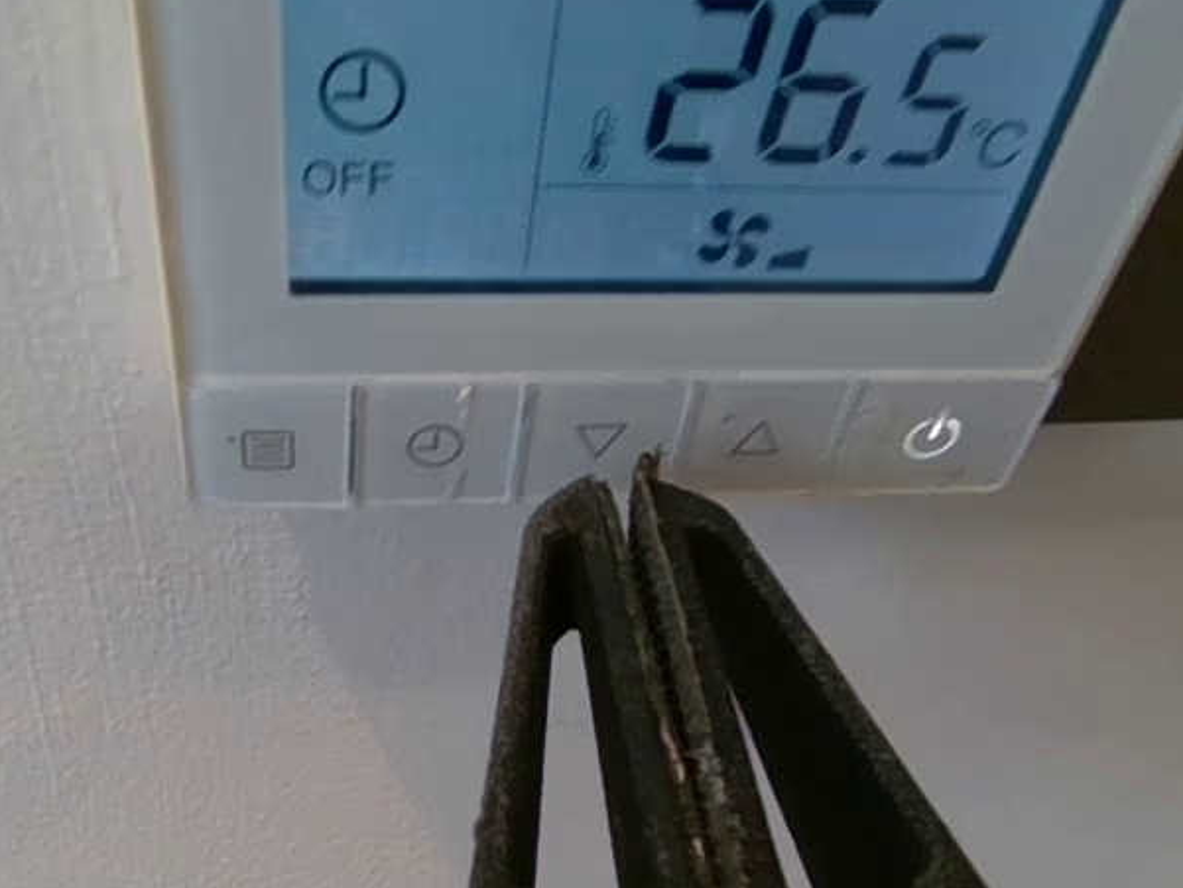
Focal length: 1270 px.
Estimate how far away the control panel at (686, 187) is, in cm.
10.1
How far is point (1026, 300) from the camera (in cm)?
11.0
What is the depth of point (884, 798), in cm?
9.0
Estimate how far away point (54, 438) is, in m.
0.14
